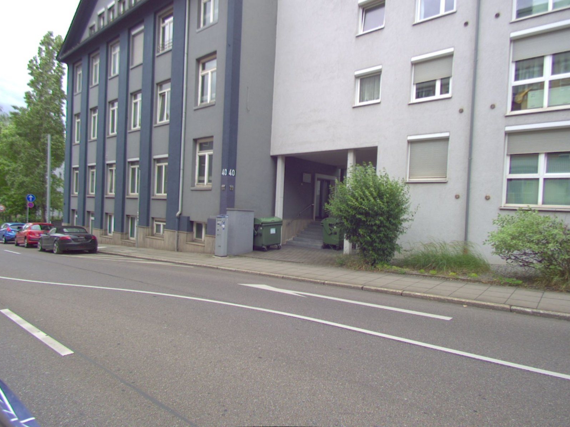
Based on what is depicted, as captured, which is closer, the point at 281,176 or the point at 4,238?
the point at 281,176

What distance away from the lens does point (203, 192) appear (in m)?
16.2

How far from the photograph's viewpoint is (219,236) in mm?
14257

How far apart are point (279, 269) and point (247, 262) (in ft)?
6.67

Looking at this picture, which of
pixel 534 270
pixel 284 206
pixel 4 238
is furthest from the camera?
pixel 4 238

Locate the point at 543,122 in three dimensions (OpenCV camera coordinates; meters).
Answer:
(7.28, -2.51, 10.13)

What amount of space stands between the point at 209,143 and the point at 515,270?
14.4m

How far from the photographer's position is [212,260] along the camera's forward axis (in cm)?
1373

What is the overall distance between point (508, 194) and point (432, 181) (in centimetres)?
223

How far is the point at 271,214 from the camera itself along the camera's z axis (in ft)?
56.5

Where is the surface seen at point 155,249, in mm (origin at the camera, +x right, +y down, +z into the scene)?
(-6780, 1818, 18518)

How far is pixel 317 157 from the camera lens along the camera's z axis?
18.0m

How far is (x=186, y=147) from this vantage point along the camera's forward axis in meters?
17.2

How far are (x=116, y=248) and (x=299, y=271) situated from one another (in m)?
13.4

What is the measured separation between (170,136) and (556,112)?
15.5 meters

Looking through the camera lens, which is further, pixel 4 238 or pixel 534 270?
pixel 4 238

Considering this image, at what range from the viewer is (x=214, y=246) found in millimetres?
15388

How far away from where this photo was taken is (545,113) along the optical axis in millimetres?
10129

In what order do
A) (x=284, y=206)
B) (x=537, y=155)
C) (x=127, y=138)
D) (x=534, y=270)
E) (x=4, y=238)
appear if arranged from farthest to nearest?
(x=4, y=238) > (x=127, y=138) > (x=284, y=206) > (x=537, y=155) > (x=534, y=270)

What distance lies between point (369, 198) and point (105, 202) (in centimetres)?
1901

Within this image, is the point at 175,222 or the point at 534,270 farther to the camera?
the point at 175,222

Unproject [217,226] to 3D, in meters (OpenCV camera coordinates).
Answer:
(-2.75, 0.53, 14.36)

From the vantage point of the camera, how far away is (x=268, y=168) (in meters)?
17.0
